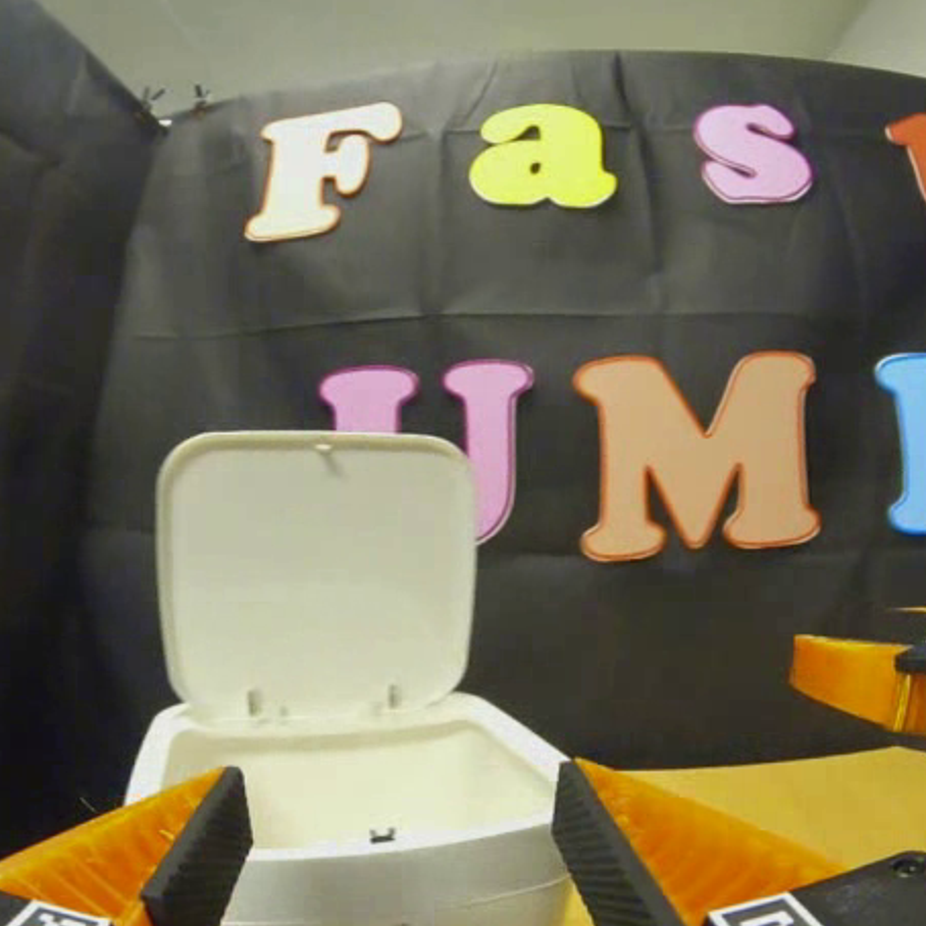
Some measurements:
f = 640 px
Width across the lid near [315, 523], please.
A. 20.0 cm B. 4.0 cm C. 11.7 cm D. 6.9 cm
A

please estimate depth for the lid near [315, 523]
A. 27.5 cm B. 39.1 cm
B

